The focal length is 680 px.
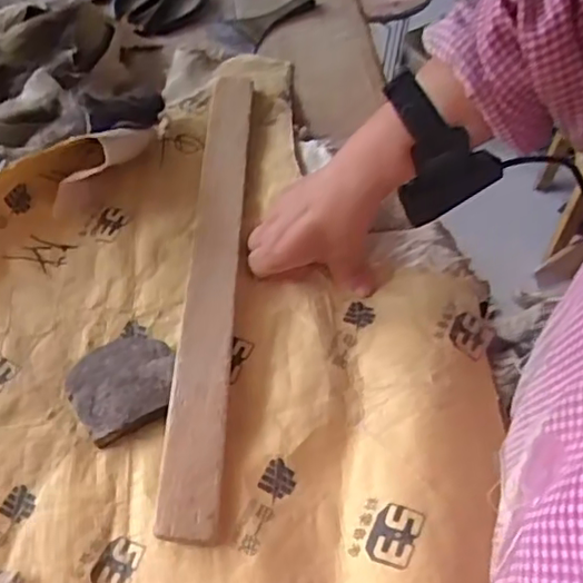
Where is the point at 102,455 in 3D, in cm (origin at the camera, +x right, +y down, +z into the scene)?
(-14.1, 12.2, 48.8)

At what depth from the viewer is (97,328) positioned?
22.11 inches

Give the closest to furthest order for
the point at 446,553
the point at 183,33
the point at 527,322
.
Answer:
the point at 446,553, the point at 183,33, the point at 527,322

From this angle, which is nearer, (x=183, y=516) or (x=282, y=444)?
(x=183, y=516)

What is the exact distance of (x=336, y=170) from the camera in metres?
0.543

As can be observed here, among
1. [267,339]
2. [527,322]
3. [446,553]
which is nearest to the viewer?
[446,553]

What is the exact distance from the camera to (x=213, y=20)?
88.4cm

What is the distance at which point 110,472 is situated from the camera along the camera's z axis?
481 mm

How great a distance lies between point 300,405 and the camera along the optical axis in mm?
514

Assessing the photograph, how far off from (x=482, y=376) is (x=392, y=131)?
193mm

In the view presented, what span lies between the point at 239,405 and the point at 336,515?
0.362 feet

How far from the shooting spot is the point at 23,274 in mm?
592

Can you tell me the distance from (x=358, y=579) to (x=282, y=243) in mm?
262

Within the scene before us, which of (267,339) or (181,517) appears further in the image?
(267,339)

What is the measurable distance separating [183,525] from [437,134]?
1.020 feet

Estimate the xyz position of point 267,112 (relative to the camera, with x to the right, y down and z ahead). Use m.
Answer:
(-0.029, -0.181, 0.745)

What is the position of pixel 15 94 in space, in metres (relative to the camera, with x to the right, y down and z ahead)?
(-0.287, -0.205, 0.708)

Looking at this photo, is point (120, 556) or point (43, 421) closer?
point (120, 556)

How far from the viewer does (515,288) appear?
1817 millimetres

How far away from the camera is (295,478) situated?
18.85 inches

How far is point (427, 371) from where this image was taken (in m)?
0.525

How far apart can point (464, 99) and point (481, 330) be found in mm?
180

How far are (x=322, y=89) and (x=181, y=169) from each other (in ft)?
0.684
